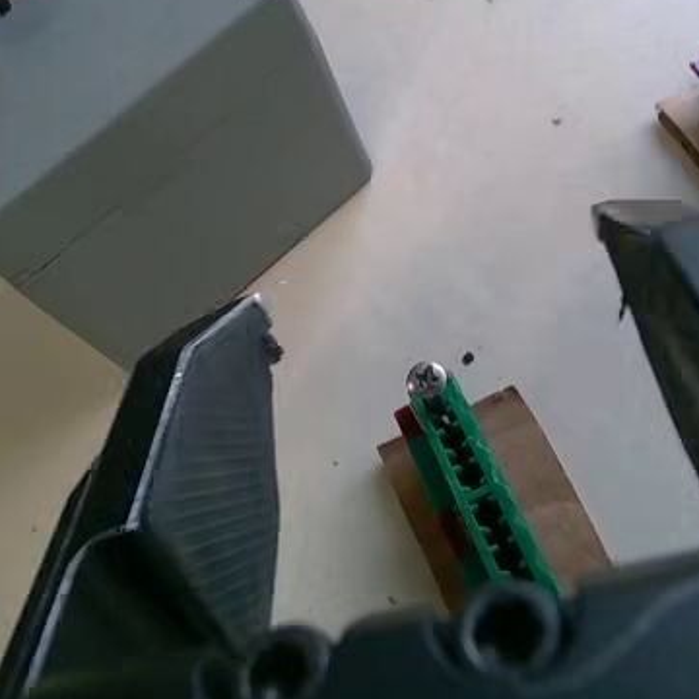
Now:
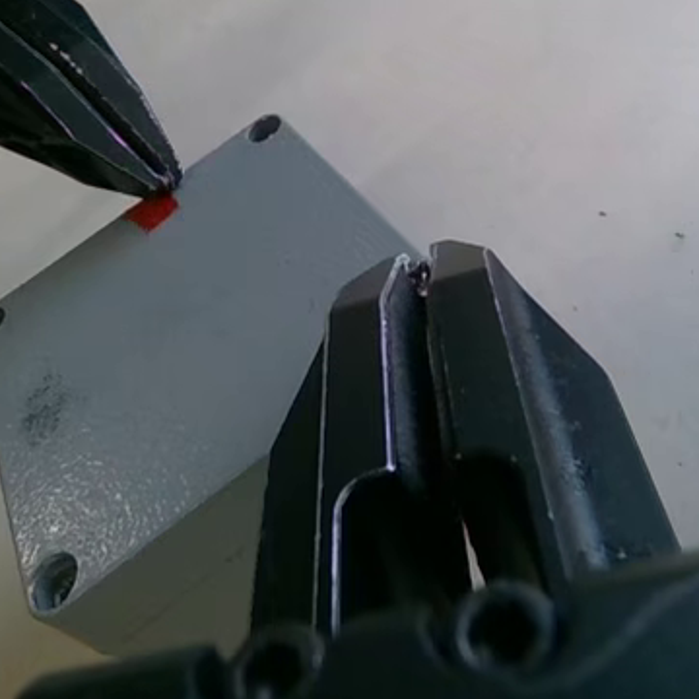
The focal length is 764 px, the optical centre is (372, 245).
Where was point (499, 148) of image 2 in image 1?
out of view
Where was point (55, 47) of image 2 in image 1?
moved
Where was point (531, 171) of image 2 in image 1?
out of view
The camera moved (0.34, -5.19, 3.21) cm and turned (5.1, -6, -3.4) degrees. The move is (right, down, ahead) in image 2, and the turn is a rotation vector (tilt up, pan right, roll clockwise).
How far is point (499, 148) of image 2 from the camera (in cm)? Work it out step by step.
In image 1: out of view, so can't triangulate
Depth by eye ~ 21.0 cm
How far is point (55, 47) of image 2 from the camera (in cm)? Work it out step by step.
In image 1: it moved, so can't triangulate
Depth by eye ~ 15.5 cm
